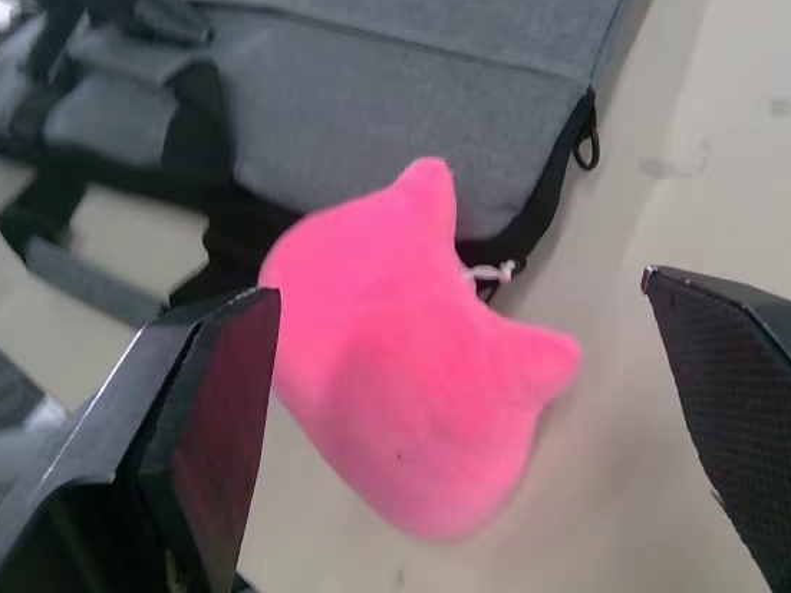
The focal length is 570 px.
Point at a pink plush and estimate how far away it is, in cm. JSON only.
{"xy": [415, 388], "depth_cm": 14.4}
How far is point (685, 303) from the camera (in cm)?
9.0
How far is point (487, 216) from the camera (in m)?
0.195
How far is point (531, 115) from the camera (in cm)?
20.9
